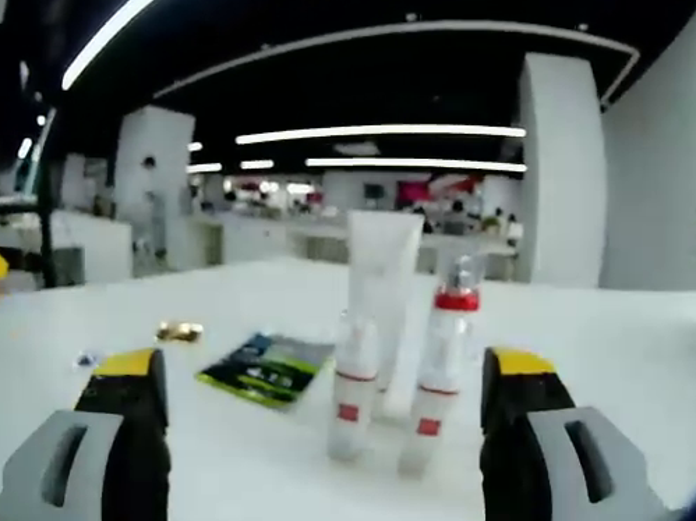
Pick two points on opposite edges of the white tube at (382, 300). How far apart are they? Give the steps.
Actual size: about 4.7 cm
Edge pixels: (349, 300), (406, 300)
Apparent size = 406 - 349 = 57 px
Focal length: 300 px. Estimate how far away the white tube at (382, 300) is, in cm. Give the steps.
Distance from the camera = focal length * actual size / apparent size = 300 * 4.7 / 57 = 24.7 cm
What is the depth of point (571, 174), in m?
1.745
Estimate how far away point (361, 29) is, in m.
2.331
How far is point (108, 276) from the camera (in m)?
1.650
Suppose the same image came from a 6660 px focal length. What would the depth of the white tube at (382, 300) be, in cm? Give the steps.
Distance from the camera = focal length * actual size / apparent size = 6660 * 4.7 / 57 = 549.2 cm
